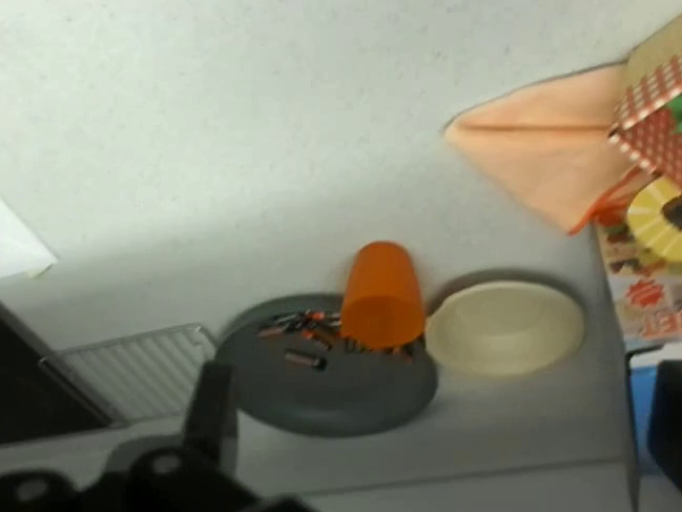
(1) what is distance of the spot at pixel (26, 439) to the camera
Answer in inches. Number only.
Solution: 41.3
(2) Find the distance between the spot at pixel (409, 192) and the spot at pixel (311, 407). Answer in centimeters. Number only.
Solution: 31.3
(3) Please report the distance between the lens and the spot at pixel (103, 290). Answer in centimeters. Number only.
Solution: 83.3
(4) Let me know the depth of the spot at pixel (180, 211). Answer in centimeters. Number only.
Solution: 74.1
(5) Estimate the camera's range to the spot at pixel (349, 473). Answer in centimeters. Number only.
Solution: 88.9
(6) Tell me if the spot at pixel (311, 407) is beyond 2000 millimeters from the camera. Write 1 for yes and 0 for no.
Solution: 0
